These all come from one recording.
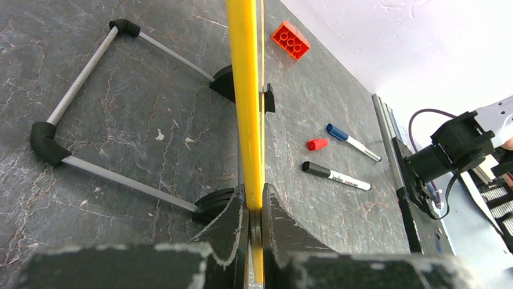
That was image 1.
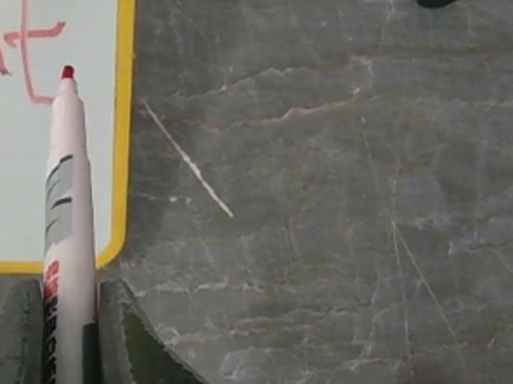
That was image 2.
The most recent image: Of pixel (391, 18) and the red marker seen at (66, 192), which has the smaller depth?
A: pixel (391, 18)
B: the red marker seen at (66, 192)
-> B
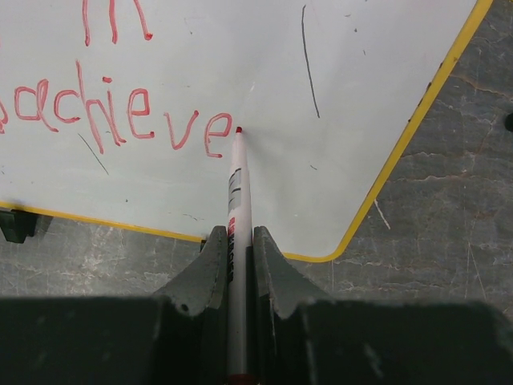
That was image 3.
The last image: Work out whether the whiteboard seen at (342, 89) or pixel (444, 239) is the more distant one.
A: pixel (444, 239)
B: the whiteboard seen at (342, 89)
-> A
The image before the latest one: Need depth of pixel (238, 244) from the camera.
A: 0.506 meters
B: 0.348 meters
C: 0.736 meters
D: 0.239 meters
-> B
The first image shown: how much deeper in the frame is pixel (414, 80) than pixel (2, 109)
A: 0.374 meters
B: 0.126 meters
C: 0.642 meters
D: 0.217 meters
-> C
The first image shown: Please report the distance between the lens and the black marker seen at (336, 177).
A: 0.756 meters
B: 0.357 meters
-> B
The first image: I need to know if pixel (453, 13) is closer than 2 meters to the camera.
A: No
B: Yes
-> B
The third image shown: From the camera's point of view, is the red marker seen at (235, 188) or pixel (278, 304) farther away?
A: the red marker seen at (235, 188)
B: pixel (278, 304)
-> A
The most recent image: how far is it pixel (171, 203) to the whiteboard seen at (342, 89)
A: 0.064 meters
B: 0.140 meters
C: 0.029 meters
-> B
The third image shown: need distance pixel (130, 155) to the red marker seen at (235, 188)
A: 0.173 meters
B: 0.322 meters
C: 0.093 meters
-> C
